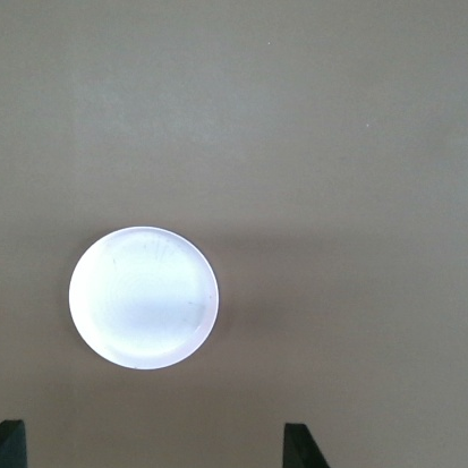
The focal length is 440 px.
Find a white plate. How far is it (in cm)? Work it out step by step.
Position in the image: (144, 289)
Edges: (69, 298), (218, 298)
Span in pixels = 218 - 69 = 149 px
Physical span: about 18.5 cm
Distance from the camera = focal length * physical span / span in pixels = 440 * 18.5 / 149 = 54.6 cm
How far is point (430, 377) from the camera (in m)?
0.593
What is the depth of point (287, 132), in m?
0.518
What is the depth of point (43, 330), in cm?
57.0
